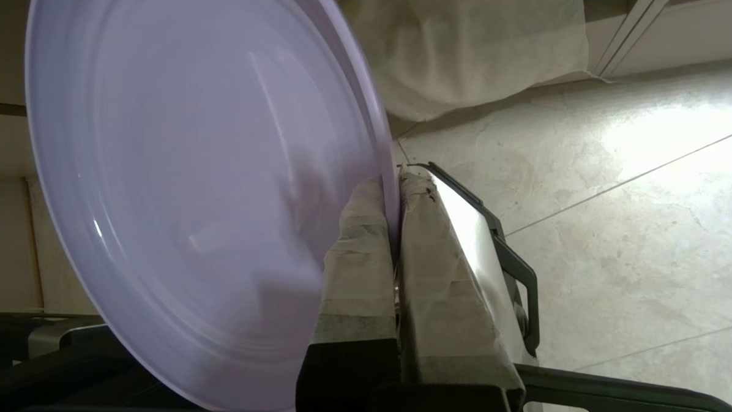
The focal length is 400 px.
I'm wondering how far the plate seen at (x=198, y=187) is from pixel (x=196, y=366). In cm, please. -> Around 8.9 centimeters.
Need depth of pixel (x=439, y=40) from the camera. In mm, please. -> That's 485 millimeters.
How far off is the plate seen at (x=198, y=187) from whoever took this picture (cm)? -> Estimated at 19.3 centimeters.
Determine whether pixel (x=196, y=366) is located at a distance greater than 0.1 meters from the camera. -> Yes.
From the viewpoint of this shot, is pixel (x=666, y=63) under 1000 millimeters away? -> Yes.
